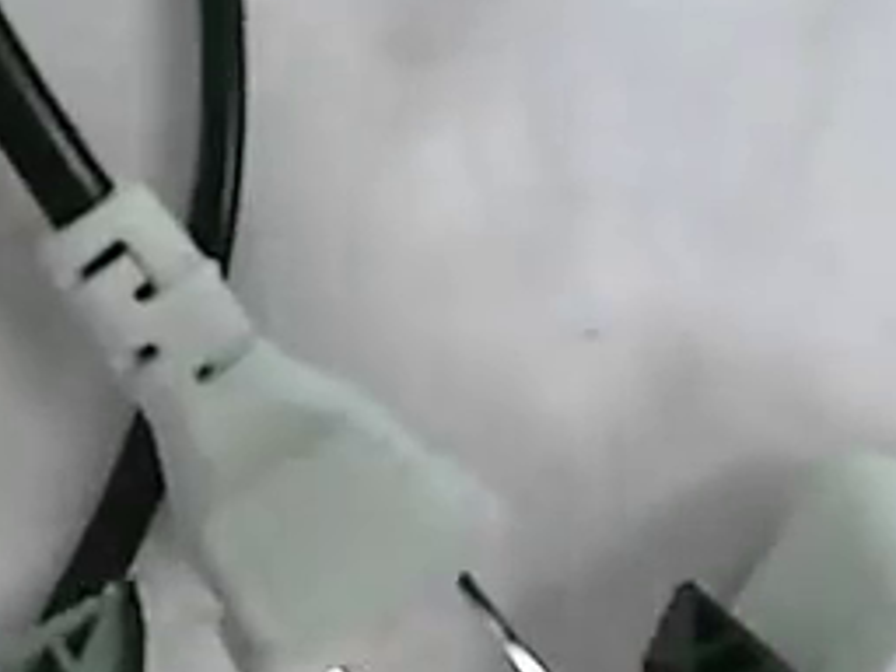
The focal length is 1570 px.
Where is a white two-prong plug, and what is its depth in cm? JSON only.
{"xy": [316, 512], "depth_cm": 12.2}
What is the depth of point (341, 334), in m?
0.129
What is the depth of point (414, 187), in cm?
12.5
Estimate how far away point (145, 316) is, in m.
0.121
